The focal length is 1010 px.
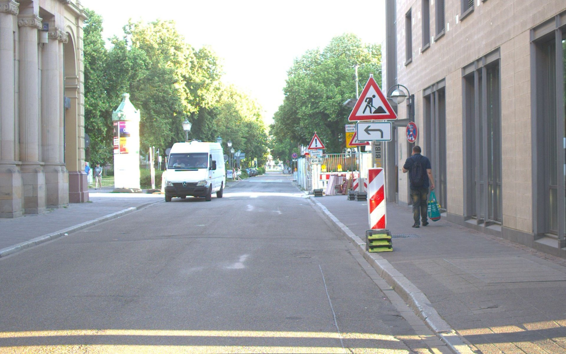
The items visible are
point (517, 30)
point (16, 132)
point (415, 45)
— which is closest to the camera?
point (517, 30)

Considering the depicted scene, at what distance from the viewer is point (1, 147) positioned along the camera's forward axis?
90.3 feet

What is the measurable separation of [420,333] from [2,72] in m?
20.6

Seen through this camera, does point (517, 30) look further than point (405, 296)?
Yes

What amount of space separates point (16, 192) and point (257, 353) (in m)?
20.4

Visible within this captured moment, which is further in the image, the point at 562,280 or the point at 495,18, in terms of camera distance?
the point at 495,18

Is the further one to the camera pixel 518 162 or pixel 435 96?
pixel 435 96

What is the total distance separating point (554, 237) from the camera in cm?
1574

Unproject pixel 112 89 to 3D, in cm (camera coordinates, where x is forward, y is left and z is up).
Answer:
(7468, 1246, 616)

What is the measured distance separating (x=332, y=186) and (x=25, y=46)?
23.1 metres

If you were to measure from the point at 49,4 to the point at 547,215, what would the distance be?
1992 centimetres

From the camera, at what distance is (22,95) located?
27.8 m

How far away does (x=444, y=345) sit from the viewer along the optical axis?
346 inches

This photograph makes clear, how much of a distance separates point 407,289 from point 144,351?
4.69m

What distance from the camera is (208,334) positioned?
9116mm

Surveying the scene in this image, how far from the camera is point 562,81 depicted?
15.6 metres

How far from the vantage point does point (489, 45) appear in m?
19.8

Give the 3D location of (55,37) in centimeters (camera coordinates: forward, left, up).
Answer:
(3273, 730, 436)

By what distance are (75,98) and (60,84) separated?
3.58 metres

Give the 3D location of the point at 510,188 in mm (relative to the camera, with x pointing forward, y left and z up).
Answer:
(17989, -4086, -276)

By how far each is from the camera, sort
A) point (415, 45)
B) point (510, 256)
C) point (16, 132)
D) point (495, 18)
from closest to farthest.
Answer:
point (510, 256) < point (495, 18) < point (16, 132) < point (415, 45)

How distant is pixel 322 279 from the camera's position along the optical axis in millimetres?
13610

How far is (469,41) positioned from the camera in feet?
71.7
